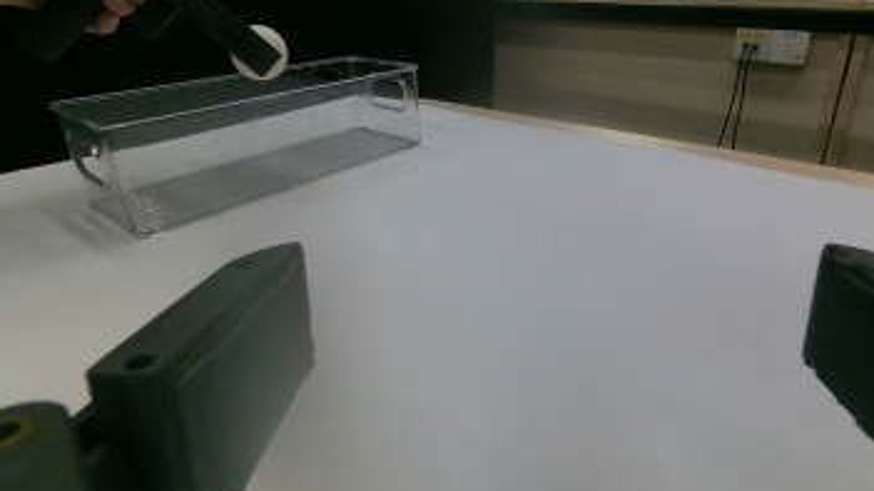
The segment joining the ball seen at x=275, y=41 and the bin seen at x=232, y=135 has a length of 8 cm.
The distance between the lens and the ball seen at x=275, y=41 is 40 cm.
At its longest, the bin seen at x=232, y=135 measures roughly 25 cm.
